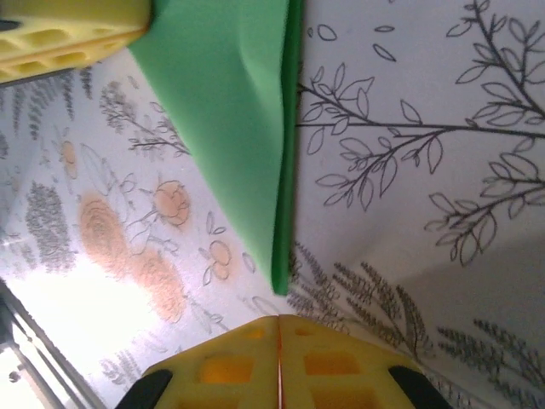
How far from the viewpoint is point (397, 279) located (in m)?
0.076

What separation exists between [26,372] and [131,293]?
0.713ft

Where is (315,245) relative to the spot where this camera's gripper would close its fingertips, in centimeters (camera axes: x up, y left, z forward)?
(2.5, -0.9, -0.7)

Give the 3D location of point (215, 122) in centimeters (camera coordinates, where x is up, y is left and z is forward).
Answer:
(2.3, 1.7, 9.5)

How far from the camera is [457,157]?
0.064 meters

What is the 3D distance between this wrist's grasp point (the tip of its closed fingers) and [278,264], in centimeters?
1.9

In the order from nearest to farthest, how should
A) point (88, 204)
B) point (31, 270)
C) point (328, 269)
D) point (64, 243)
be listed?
1. point (328, 269)
2. point (88, 204)
3. point (64, 243)
4. point (31, 270)

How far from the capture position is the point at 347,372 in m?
0.070

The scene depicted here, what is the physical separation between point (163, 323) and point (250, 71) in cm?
10.7

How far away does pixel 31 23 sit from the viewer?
0.077m

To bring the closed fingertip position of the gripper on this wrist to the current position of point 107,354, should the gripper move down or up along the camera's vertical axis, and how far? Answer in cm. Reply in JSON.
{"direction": "down", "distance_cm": 4.5}

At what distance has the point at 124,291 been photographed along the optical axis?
151 mm

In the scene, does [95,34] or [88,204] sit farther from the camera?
[88,204]

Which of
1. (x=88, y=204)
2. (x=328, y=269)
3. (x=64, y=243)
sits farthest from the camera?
(x=64, y=243)

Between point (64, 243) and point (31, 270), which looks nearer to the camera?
point (64, 243)

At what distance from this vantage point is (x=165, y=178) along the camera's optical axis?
0.116m

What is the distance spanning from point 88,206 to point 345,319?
0.416ft

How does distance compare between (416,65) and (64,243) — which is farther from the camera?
(64,243)

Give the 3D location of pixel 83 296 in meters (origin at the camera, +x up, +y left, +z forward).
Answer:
(-0.050, 0.104, 0.179)

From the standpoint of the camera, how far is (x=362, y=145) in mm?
74

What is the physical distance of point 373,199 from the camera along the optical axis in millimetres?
75

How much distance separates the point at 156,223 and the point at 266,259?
52 mm

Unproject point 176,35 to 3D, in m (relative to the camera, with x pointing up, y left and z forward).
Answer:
(0.049, 0.029, 0.096)

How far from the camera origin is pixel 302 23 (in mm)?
76

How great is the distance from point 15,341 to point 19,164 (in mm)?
176

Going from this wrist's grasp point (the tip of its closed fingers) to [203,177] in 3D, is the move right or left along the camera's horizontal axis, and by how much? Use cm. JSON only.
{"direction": "left", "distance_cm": 2.4}

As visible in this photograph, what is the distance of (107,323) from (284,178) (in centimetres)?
13.8
